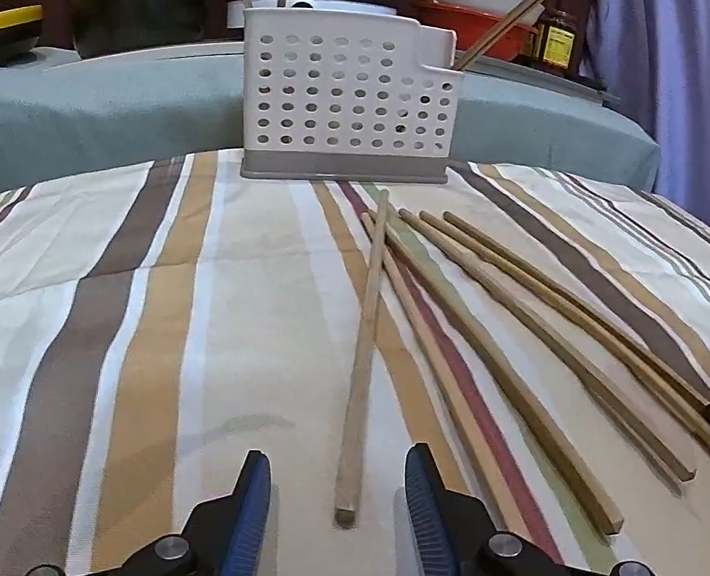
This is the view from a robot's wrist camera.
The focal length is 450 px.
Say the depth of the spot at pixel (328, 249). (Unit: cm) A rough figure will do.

25

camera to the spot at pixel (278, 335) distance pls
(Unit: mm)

181

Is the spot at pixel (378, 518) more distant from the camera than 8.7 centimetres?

yes

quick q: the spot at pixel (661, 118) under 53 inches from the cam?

yes

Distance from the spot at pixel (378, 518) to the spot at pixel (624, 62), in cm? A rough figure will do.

104

